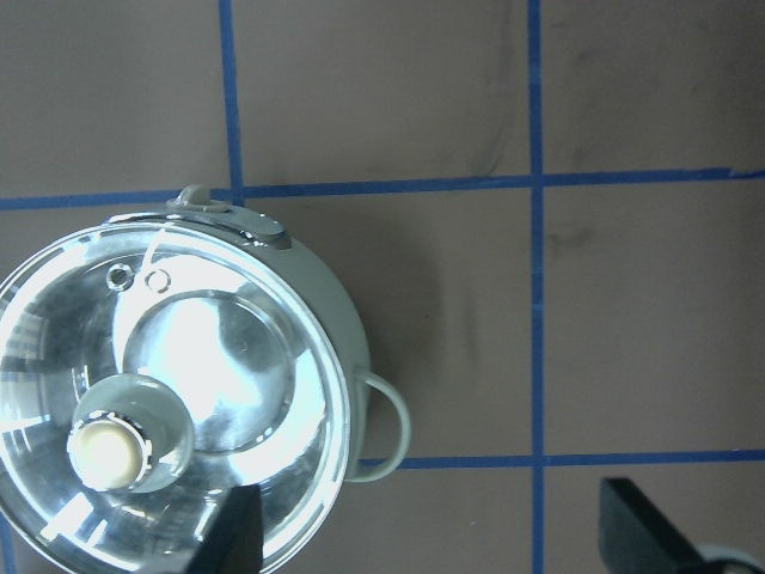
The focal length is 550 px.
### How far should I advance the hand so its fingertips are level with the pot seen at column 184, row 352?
0.243 meters

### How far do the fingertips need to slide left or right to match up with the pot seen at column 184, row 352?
left 0.159 meters

